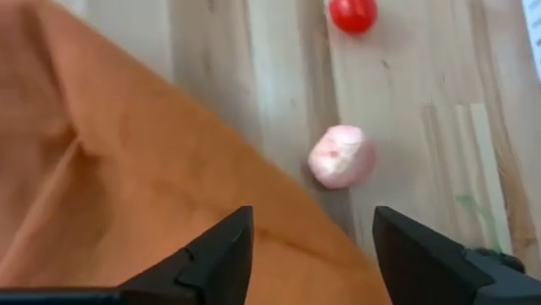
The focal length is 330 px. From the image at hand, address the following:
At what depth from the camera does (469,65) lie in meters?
0.19

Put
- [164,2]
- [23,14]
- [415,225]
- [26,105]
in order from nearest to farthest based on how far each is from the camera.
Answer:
[415,225] → [23,14] → [26,105] → [164,2]

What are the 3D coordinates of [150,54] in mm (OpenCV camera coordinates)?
(-64, -53, 183)

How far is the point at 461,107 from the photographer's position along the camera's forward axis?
0.18m

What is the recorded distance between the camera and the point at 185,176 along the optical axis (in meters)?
0.14

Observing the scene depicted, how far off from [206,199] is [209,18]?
10.4 cm

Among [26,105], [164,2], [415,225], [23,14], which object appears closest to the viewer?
[415,225]

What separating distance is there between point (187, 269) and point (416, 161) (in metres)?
0.15

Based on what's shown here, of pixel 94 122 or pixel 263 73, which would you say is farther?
pixel 263 73

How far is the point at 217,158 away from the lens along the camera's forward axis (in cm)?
14.3

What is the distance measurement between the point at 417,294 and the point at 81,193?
152 mm

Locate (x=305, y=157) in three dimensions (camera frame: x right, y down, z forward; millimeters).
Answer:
(19, 3, 176)

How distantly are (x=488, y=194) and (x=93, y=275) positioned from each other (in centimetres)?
20.6

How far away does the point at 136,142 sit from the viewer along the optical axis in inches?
5.76

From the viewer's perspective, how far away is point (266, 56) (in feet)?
0.61

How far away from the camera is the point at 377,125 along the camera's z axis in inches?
7.10

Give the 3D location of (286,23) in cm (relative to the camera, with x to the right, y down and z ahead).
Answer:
(0.9, -7.3, 18.9)

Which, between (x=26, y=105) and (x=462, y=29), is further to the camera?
(x=462, y=29)

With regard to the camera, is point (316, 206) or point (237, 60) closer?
point (316, 206)

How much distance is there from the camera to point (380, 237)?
9.6 centimetres

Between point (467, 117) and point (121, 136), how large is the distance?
0.18 m

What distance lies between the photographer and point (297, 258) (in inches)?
5.57

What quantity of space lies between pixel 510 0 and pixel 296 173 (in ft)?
0.57
